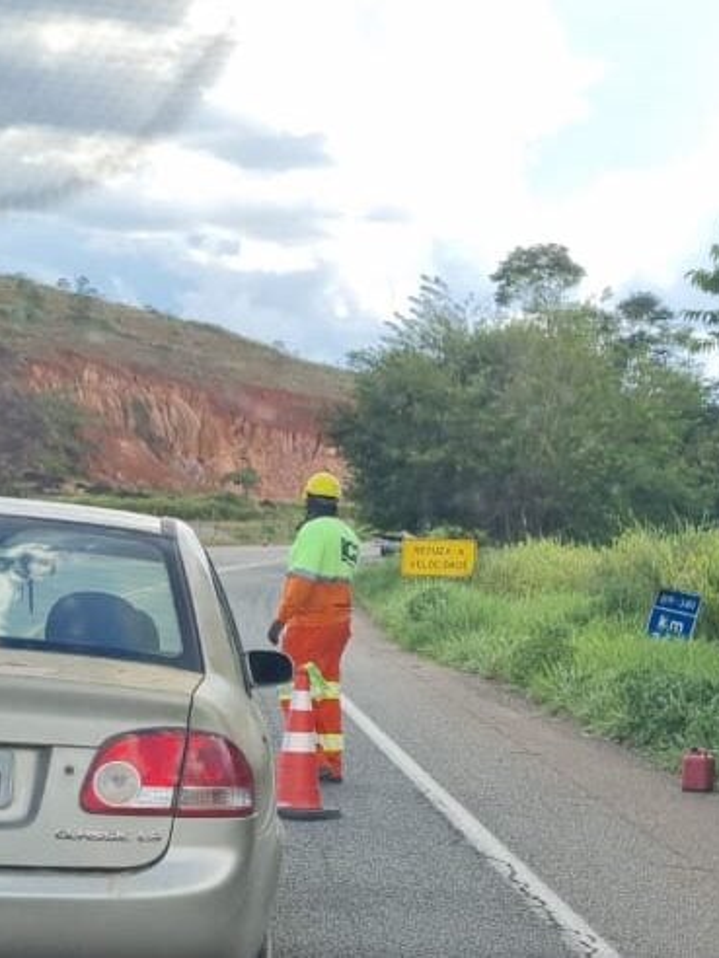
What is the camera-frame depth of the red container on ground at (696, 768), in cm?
1132.8
